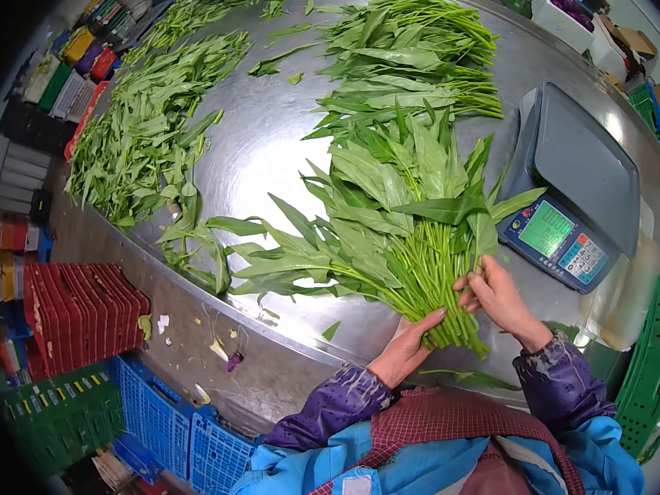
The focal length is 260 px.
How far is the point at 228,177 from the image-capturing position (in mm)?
481

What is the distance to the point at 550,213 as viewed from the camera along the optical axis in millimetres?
310

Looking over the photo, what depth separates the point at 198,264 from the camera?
0.48 meters

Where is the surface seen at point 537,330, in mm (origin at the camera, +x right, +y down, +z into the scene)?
(247, 101, 218)

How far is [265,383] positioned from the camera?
3.951 feet

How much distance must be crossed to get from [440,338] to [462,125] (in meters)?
0.41

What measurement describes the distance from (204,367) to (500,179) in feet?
5.28

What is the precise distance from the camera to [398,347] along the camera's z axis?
33.1 centimetres

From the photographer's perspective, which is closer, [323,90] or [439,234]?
[439,234]

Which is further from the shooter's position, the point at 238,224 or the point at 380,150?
the point at 238,224

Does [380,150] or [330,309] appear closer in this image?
[380,150]

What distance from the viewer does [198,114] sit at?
20.25 inches

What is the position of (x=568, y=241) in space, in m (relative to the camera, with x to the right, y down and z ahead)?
(0.429, -0.013, 0.310)

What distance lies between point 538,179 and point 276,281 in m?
0.48

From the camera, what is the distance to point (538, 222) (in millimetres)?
328

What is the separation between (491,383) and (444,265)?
0.897 feet

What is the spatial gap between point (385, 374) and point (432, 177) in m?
0.29

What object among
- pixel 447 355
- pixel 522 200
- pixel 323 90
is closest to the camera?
pixel 522 200

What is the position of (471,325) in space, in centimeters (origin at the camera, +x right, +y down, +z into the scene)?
(20.9, 11.8, 32.7)

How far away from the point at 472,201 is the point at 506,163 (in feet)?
0.60

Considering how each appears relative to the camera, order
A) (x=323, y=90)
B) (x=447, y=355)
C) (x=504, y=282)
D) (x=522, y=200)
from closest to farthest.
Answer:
(x=504, y=282) → (x=522, y=200) → (x=447, y=355) → (x=323, y=90)

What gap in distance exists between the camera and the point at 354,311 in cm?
42.7

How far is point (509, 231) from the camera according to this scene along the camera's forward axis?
0.36 metres
